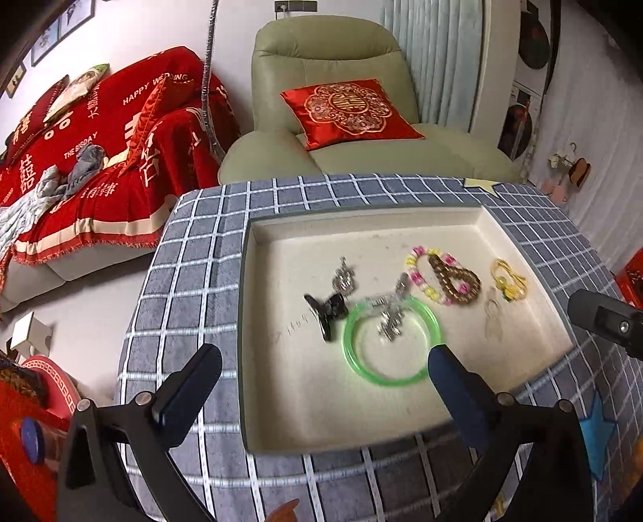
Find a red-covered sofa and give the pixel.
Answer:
(114,120)

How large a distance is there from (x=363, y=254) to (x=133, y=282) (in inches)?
45.24

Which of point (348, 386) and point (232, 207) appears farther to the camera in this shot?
point (232, 207)

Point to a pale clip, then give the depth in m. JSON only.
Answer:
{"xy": [494, 317], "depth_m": 0.194}

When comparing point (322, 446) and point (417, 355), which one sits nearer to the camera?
point (322, 446)

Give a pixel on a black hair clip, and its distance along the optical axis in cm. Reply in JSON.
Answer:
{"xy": [326, 311], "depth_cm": 18.4}

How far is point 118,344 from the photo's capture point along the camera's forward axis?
0.735m

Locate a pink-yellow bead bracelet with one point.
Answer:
(418, 277)

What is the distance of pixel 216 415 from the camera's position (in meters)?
0.149

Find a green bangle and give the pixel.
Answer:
(364,370)

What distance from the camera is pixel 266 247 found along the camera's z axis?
0.834 feet

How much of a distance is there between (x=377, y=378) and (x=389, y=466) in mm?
66

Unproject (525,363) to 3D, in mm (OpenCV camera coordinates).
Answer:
(186, 82, 163)

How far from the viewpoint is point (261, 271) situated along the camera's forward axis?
232mm

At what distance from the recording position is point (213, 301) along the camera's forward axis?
21.4cm

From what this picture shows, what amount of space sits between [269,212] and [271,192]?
49 mm

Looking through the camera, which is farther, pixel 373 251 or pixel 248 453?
pixel 373 251

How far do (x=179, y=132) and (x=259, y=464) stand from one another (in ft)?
2.556

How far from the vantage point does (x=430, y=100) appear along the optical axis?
0.922 m

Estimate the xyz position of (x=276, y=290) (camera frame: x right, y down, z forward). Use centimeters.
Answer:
(-4.3, 1.4, 21.8)

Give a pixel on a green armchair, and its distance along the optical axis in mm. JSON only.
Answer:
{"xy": [362, 153], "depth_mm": 644}

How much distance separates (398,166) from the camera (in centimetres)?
59.6

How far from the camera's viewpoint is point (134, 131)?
1.966 ft
